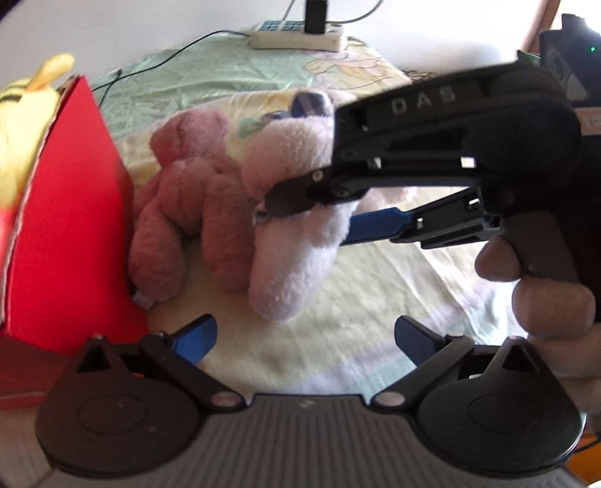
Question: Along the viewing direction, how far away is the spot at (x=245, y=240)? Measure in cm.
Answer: About 16.8 centimeters

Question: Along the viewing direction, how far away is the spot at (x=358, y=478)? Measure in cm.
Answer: About 3.7 centimeters

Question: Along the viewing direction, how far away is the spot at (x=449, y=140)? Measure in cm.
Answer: About 7.1 centimeters

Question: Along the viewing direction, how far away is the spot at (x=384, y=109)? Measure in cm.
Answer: About 7.5 centimeters

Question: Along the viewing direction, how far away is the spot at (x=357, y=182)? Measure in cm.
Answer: About 10.1 centimeters

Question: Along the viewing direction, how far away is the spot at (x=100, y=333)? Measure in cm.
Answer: About 10.4 centimeters

